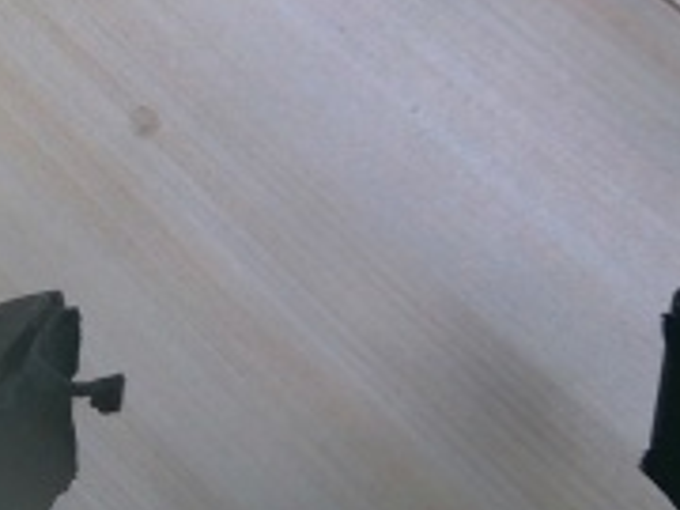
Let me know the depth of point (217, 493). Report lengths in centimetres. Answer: 15.3 centimetres.
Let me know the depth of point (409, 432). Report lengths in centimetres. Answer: 15.1 centimetres.
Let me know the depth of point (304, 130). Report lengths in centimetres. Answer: 16.1 centimetres.
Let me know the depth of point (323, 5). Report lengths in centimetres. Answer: 16.4 centimetres.
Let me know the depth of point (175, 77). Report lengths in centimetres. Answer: 16.6 centimetres.
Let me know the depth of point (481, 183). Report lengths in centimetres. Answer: 15.6 centimetres.
